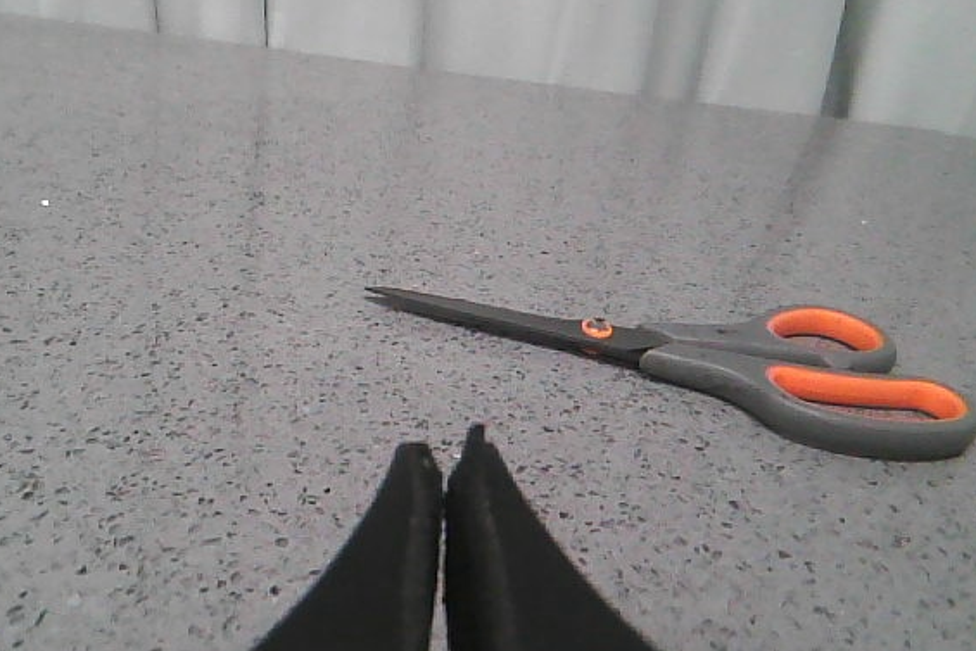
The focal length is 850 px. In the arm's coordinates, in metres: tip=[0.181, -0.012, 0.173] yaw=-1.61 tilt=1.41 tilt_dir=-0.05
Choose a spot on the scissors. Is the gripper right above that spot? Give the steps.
Scissors: at (802, 366)
Spot straight below the gripper: below the image
Error right in the image ≈ 0.128 m
Error up in the image ≈ 0.145 m
Image right, in the arm's axes = (cos(yaw), sin(yaw)) = (cos(-1.61), sin(-1.61)) = (-0.039, -0.999)
Image up, in the arm's axes = (-sin(yaw), cos(yaw)) = (0.999, -0.039)
Move = error right × image right + error up × image up = 0.128 × (-0.039, -0.999) + 0.145 × (0.999, -0.039) = (0.140, -0.134) m
Goal = tip + move = (0.181, -0.012) + (0.140, -0.134) = (0.321, -0.146) m
Distance to move = √(0.140² + (-0.134)²) = 0.194 m
Lined up (within 0.02 m)? 0.194 ≥ 0.02, so no
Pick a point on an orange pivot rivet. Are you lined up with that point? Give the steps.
Orange pivot rivet: at (595, 327)
Spot straight below the gripper: below the image
Error right in the image ≈ 0.061 m
Error up in the image ≈ 0.158 m
Image right, in the arm's axes = (cos(yaw), sin(yaw)) = (cos(-1.61), sin(-1.61)) = (-0.039, -0.999)
Image up, in the arm's axes = (-sin(yaw), cos(yaw)) = (0.999, -0.039)
Move = error right × image right + error up × image up = 0.061 × (-0.039, -0.999) + 0.158 × (0.999, -0.039) = (0.155, -0.067) m
Goal = tip + move = (0.181, -0.012) + (0.155, -0.067) = (0.336, -0.079) m
Distance to move = √(0.155² + (-0.067)²) = 0.169 m
Lined up (within 0.02 m)? 0.169 ≥ 0.02, so no
